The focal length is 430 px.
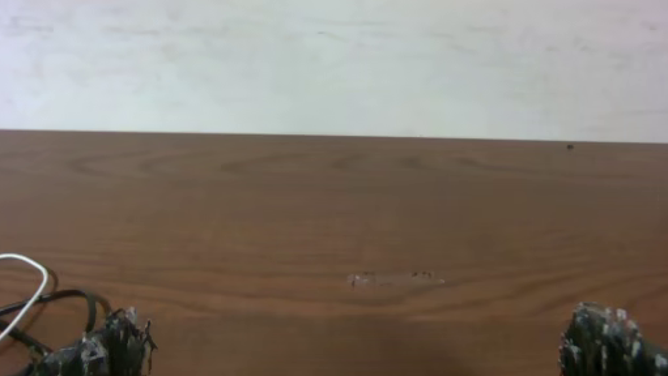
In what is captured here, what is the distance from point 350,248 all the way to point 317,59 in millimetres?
277

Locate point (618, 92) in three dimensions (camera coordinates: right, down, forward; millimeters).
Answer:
(375, -126, 550)

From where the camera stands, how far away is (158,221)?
16.46 inches

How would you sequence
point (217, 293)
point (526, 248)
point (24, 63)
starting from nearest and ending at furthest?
point (217, 293), point (526, 248), point (24, 63)

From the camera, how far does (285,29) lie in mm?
529

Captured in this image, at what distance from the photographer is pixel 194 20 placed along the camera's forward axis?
52.8cm

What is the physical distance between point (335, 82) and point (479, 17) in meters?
0.193

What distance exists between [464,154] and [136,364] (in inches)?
19.87

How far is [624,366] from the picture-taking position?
0.068 metres

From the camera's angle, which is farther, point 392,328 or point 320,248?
point 320,248

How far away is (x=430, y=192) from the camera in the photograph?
0.464 metres

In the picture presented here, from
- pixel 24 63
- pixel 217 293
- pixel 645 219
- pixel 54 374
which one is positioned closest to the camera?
pixel 54 374

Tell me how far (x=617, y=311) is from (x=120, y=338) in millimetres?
345

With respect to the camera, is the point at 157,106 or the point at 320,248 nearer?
the point at 320,248

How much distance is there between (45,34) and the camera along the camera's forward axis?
543 mm

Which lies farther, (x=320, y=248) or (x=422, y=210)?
(x=422, y=210)

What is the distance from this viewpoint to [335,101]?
572 mm

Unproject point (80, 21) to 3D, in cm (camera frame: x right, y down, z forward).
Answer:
(-31.4, -20.6, 53.4)

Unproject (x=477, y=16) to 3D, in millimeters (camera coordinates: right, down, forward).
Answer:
(174, -208, 513)

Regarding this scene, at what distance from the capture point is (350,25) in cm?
52.5

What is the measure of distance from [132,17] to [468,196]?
0.456 metres

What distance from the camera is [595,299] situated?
1.057 ft

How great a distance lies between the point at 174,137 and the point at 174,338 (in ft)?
1.181
